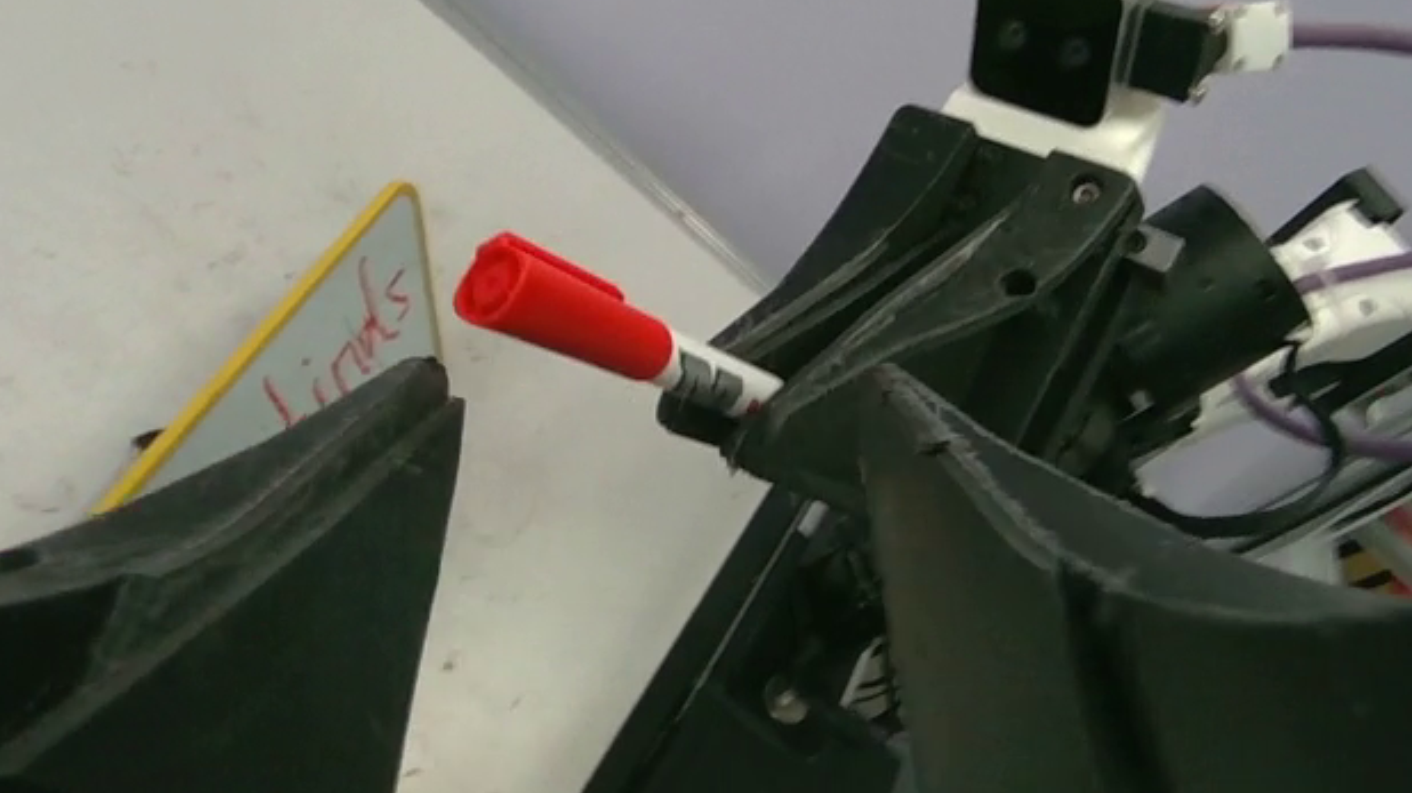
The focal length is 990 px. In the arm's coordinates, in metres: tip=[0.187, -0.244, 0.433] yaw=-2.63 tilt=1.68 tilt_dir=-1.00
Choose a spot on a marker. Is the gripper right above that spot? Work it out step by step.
Marker: pixel (531, 295)
Going straight down, the gripper lands at: (650, 380)
Gap right in the image ≈ -0.025 m
Gap up in the image ≈ -0.009 m (measured parallel to the ground, though from here the point appears above the landing spot)
Image right, in the arm's axes = (cos(yaw), sin(yaw)) = (cos(-2.63), sin(-2.63)) = (-0.872, -0.490)
Image up, in the arm's axes = (-sin(yaw), cos(yaw)) = (0.490, -0.872)
Move = gap right * image right + gap up * image up = -0.025 * (-0.872, -0.490) + (-0.009) * (0.490, -0.872) = (0.017, 0.020) m
Goal = tip + move = (0.187, -0.244) + (0.017, 0.020) = (0.204, -0.224) m
Distance to move = sqrt(0.017^2 + 0.020^2) = 0.026 m
Lined up (within 0.02 m)? 0.026 >= 0.02, so no
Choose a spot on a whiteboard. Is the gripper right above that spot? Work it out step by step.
Whiteboard: pixel (350, 323)
Going straight down, the gripper lands at: (650, 380)
Gap right in the image ≈ -0.027 m
Gap up in the image ≈ 0.194 m
Image right, in the arm's axes = (cos(yaw), sin(yaw)) = (cos(-2.63), sin(-2.63)) = (-0.872, -0.490)
Image up, in the arm's axes = (-sin(yaw), cos(yaw)) = (0.490, -0.872)
Move = gap right * image right + gap up * image up = -0.027 * (-0.872, -0.490) + 0.194 * (0.490, -0.872) = (0.119, -0.156) m
Goal = tip + move = (0.187, -0.244) + (0.119, -0.156) = (0.306, -0.400) m
Distance to move = sqrt(0.119^2 + (-0.156)^2) = 0.196 m
Lined up (within 0.02 m)? 0.196 >= 0.02, so no
